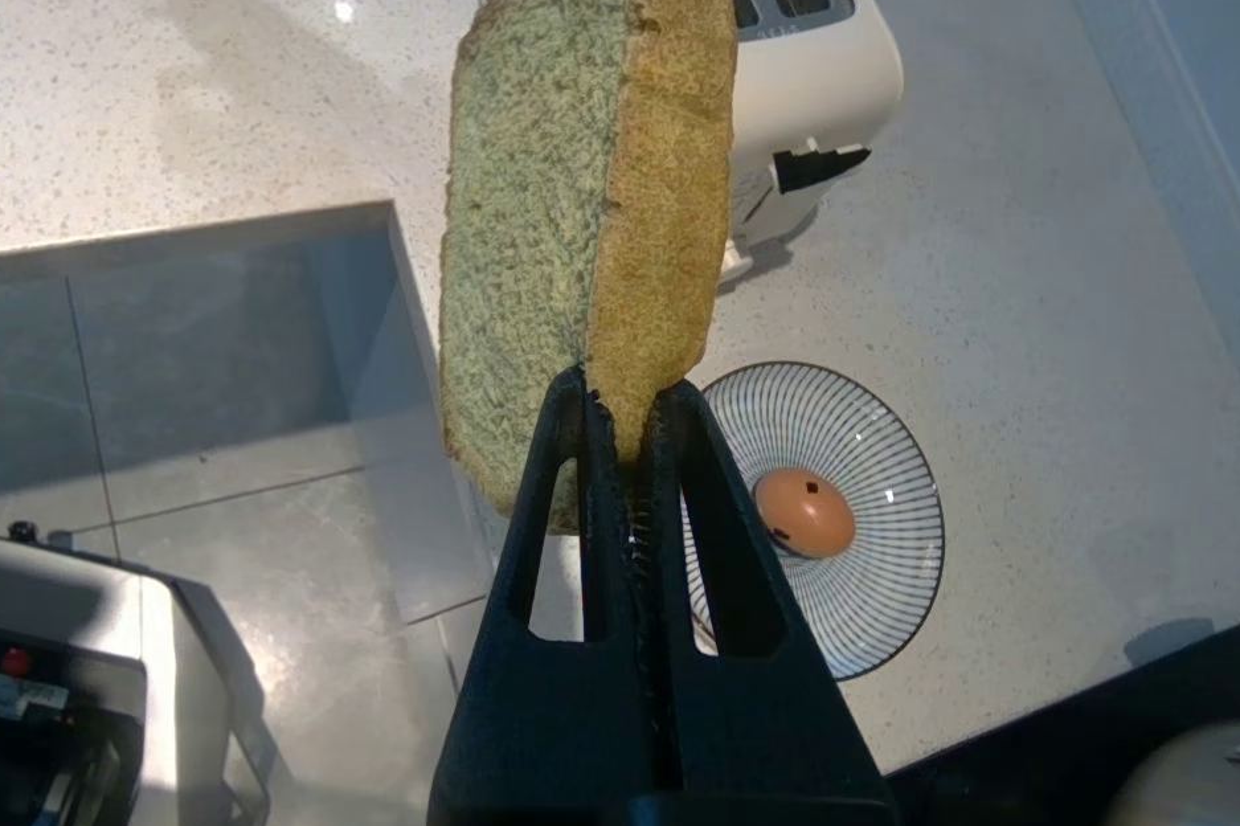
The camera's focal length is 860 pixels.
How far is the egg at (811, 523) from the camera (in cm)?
46.5
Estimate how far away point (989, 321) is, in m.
0.590
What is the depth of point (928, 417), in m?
0.558
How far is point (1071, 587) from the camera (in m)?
0.555
